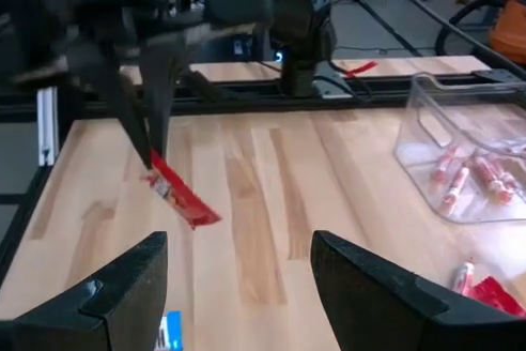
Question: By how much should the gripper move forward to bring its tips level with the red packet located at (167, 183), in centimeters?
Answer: 13cm.

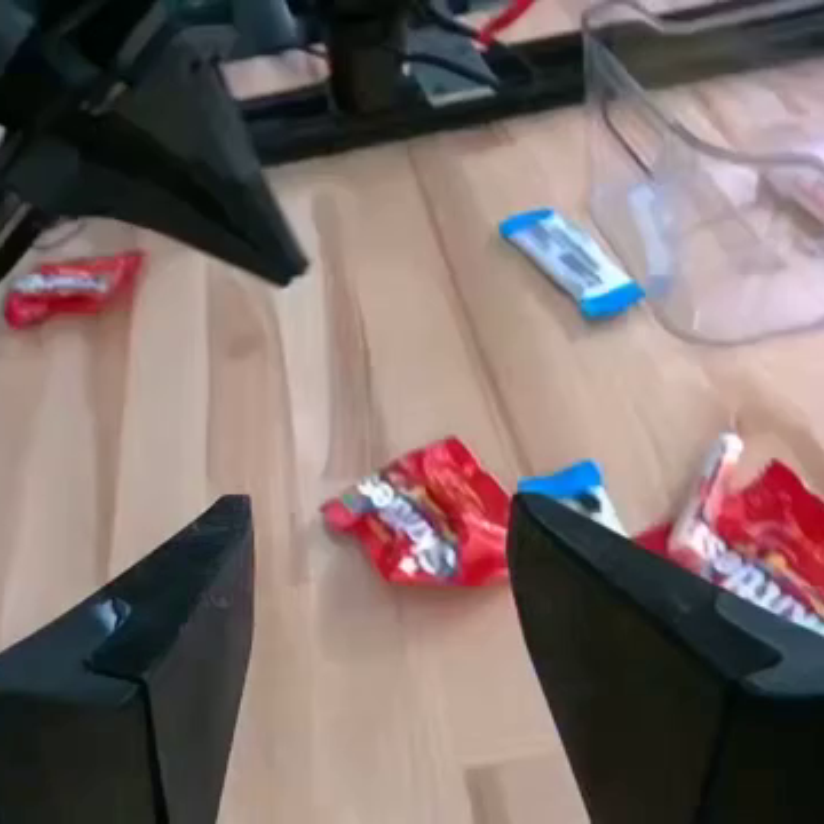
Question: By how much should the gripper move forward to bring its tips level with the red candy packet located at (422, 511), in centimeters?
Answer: 17cm.

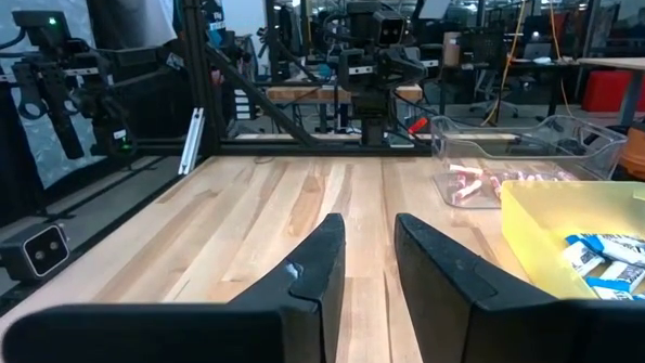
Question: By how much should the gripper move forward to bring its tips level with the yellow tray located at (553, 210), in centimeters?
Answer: 31cm.

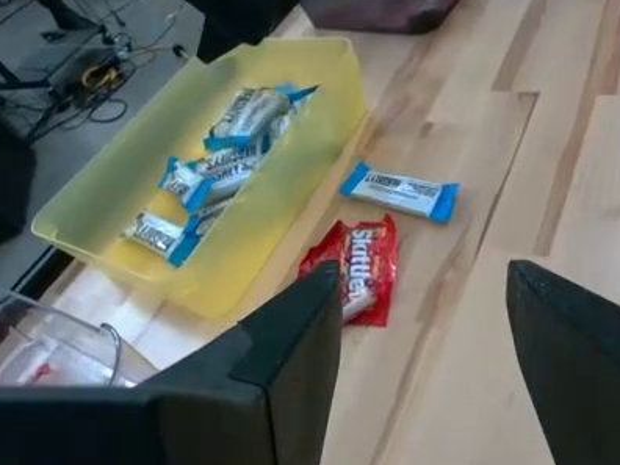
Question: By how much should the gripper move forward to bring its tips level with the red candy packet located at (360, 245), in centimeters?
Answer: 23cm.

